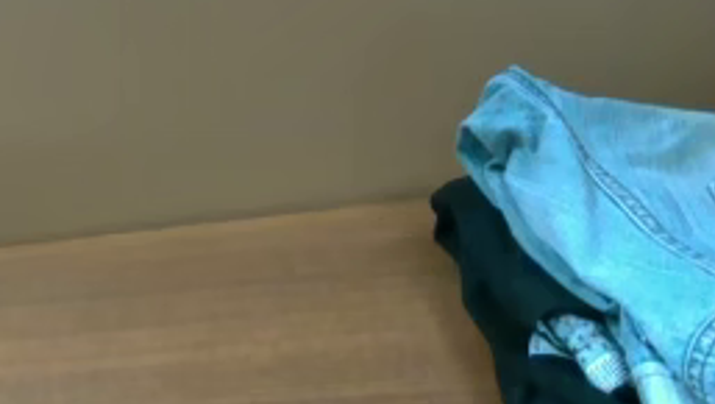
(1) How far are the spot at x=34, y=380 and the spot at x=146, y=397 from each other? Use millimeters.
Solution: ~73 millimeters.
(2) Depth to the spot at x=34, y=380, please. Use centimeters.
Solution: ~47.6 centimeters.
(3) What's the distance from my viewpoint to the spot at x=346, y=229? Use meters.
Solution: ~0.601 meters.
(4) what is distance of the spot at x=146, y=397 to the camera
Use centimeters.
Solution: ~45.1 centimeters.
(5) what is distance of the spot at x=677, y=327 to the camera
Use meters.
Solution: ~0.367 meters.
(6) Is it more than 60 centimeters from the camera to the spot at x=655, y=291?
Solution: No.
